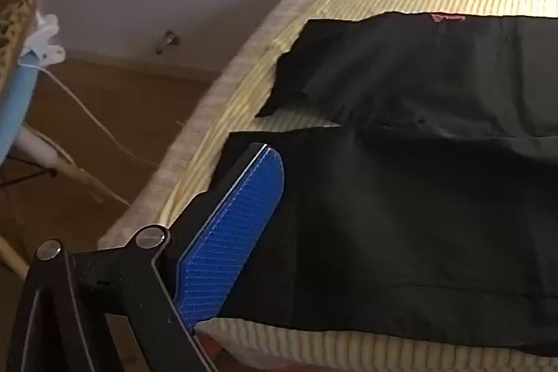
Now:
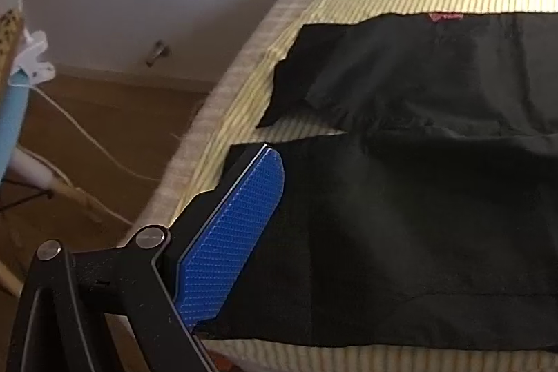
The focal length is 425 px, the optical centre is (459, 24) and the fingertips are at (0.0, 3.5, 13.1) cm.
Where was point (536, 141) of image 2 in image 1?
[526, 144]
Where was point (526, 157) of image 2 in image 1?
[514, 159]
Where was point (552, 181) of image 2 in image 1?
[538, 184]
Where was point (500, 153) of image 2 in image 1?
[489, 154]
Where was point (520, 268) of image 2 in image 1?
[498, 267]
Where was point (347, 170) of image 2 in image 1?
[339, 162]
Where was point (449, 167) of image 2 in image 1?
[438, 164]
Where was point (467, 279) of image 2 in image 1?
[445, 273]
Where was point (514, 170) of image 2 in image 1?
[502, 171]
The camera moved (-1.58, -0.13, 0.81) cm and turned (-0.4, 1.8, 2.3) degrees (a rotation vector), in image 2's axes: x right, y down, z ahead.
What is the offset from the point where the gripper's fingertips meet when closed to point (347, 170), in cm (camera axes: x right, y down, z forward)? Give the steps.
Same point in image 1: (339, 162)
Lens distortion: noticeable, but triangulation still works here
With the camera's turn undone = (339, 162) rotated by (0.4, -1.8, -2.3) degrees = (330, 165)
Disparity in x = 330 - 347 = -17 px
Pixels from centre = 330 - 459 = -129 px
Depth = (focal length × move right - pixels from centre × move ahead) / disparity = (425 × (-1.58) - (-129) × 0.81) / (-17) = (-671.5 - (-104.49)) / (-17) = -567.01 / (-17) = 33.4 cm
Right of the camera ≈ -9.5 cm
Down from the camera ≈ 12.3 cm
Offset = (right, down, depth) - fingertips = (-9.5, 12.3, 33.4) - (0.0, 3.5, 13.1) = (-9.5, 8.8, 20.3) cm
Is that point where the fingertips would close? no
